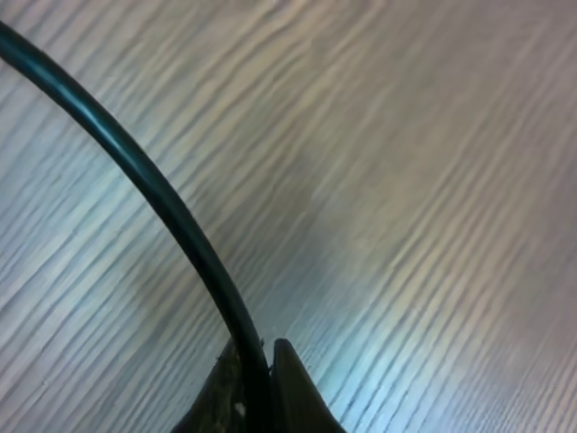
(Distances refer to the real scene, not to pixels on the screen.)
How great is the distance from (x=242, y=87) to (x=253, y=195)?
0.062 metres

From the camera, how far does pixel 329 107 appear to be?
9.32 inches

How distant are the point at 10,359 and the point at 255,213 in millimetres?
147

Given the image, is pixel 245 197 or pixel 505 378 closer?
pixel 245 197

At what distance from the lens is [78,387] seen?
19.9 cm

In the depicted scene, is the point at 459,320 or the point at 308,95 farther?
the point at 459,320

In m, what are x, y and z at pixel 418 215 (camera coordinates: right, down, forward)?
(0.083, 0.000, 0.253)

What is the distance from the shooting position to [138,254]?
0.207m

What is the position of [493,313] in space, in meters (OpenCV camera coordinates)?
(0.137, 0.065, 0.268)

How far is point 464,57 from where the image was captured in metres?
0.262

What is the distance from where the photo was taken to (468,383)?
0.861 ft

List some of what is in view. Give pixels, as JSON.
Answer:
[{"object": "cable", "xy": [129, 156]}]

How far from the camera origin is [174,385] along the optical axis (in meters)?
0.212

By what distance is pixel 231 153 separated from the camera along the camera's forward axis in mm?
221

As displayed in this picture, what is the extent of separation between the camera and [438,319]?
256 millimetres

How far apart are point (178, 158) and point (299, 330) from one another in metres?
0.121

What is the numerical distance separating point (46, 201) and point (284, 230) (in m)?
0.128
